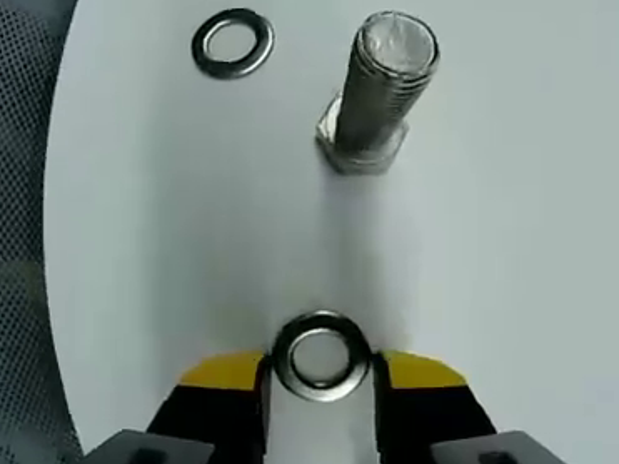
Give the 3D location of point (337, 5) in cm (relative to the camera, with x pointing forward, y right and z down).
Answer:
(13.5, 1.3, -10.1)

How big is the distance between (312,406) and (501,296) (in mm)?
88

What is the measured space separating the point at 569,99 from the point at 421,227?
4.25 inches

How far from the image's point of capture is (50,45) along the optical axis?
14.5 centimetres

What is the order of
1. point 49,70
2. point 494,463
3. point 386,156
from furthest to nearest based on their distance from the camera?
point 49,70, point 386,156, point 494,463

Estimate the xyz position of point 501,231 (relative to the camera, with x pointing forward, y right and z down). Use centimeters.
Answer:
(13.0, 7.9, 0.1)

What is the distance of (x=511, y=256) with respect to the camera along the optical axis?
0.426 ft

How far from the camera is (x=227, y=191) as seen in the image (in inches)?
5.22

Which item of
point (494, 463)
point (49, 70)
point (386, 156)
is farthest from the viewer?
point (49, 70)

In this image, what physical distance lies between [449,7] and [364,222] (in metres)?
0.113

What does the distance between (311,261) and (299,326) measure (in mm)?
25

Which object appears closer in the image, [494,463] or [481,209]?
[494,463]

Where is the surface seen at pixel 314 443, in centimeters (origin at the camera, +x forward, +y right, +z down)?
(12.9, 0.2, 8.9)

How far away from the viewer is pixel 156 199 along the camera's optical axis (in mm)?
133

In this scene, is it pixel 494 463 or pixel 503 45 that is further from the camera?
pixel 503 45

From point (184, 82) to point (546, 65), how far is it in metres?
0.174

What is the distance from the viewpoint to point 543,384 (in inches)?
5.02

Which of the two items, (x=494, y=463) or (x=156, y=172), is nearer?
(x=494, y=463)

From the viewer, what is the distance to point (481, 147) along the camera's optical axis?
5.19 inches

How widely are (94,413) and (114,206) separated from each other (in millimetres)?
101

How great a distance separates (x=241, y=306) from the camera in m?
0.131

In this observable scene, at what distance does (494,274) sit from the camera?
0.426ft

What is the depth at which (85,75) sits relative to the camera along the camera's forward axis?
135 millimetres
